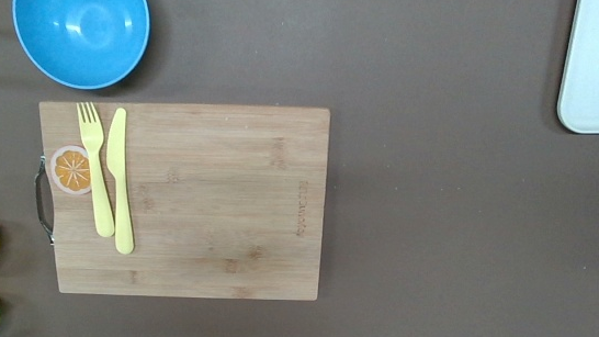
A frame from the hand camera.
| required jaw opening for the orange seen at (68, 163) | 4.5 cm |
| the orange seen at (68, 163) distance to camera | 49.0 cm |
